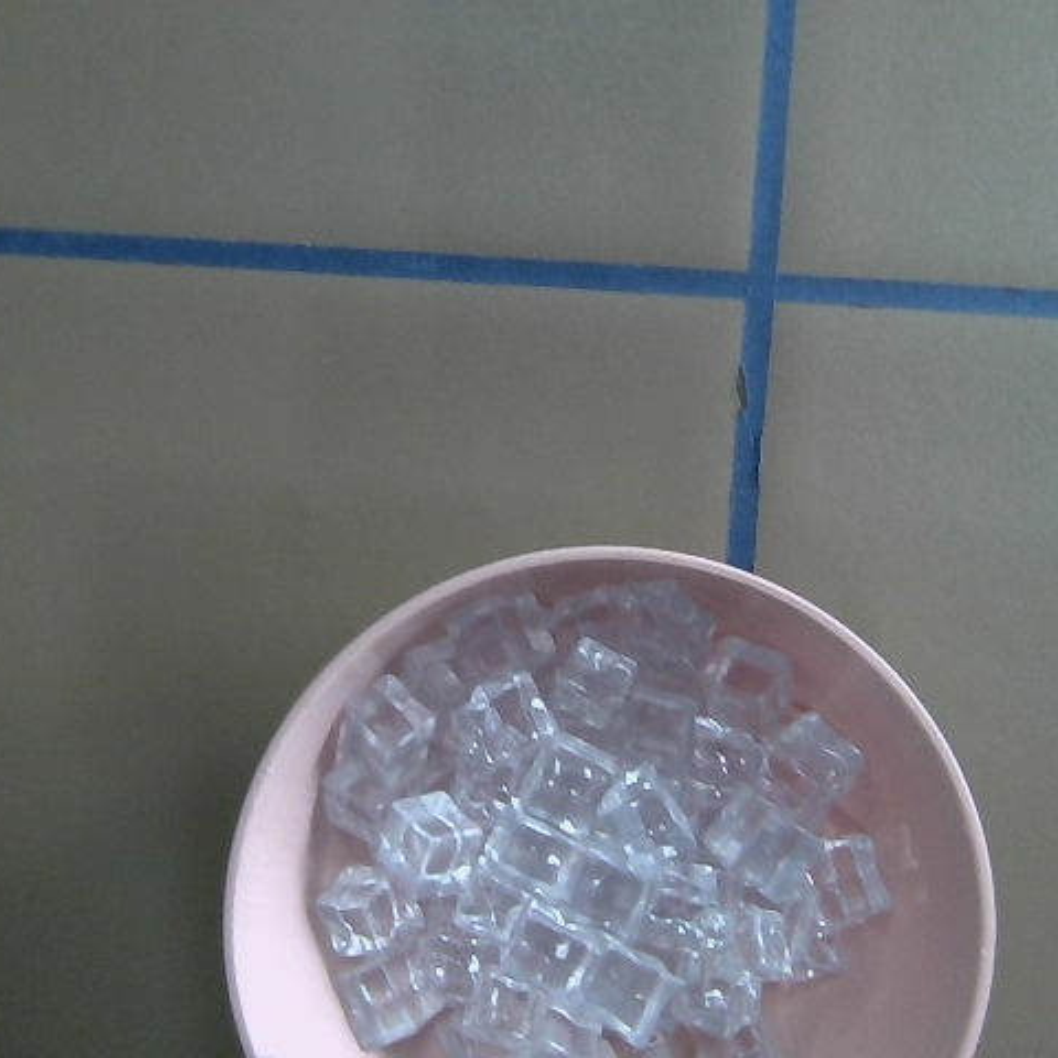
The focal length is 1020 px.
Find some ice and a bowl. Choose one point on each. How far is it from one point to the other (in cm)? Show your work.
Ice: at (433, 843), depth ≈ 30.7 cm
Bowl: at (911, 997), depth ≈ 28.8 cm
Gap across the image ≈ 14.2 cm
Depth gap = 30.7 - 28.8 = 1.9 cm
Distance = √(gap across the image² + depth gap²) = √(14.2² + 1.9²) = 14.3 cm
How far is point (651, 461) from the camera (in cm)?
36.5
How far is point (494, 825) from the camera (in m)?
0.307
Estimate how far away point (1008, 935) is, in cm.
35.8
